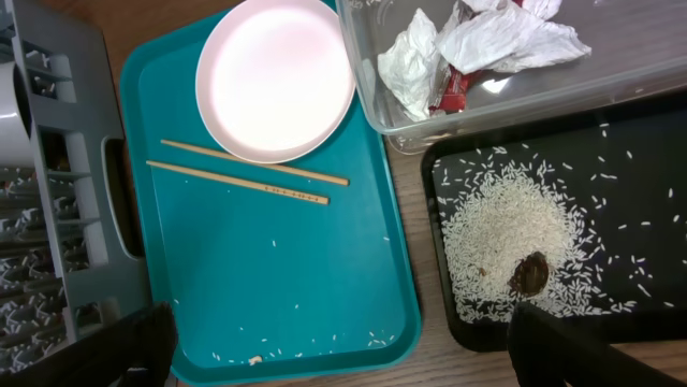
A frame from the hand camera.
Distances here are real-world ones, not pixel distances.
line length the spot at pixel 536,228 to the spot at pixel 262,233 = 11.0 in.
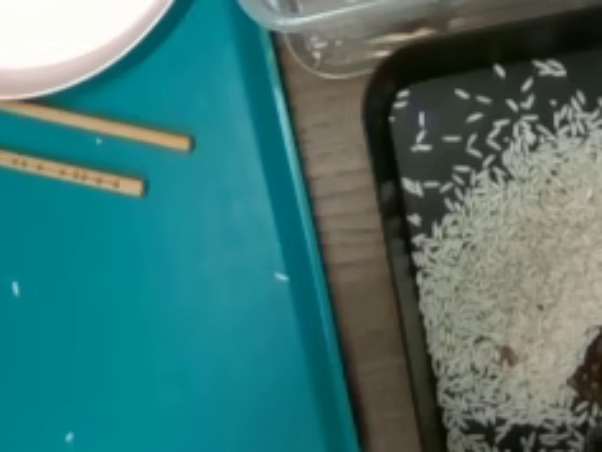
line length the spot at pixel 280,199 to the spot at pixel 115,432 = 5.1 in.
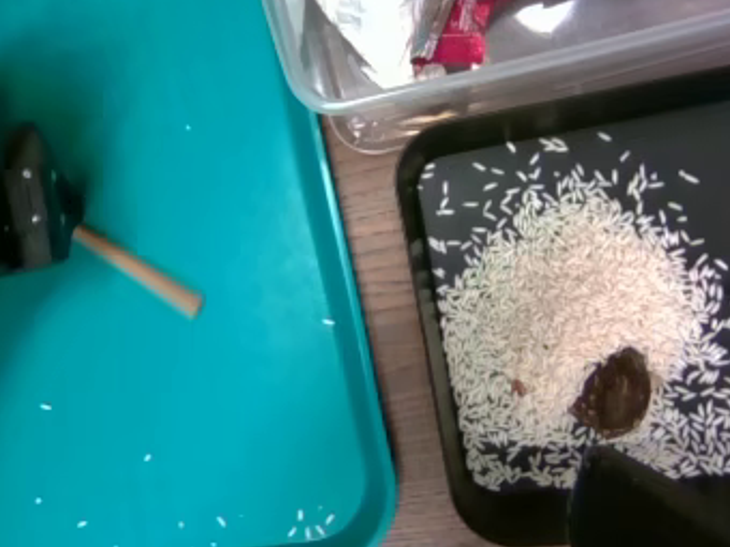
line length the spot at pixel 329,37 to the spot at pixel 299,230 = 3.9 in.
